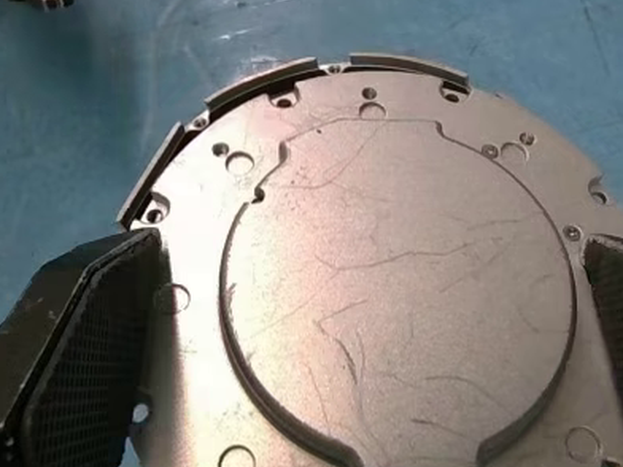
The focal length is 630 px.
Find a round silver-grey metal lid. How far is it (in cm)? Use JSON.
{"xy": [377, 385], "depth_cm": 8.3}
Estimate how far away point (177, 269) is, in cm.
9.8
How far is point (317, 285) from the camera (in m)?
0.091
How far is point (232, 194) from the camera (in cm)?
10.5
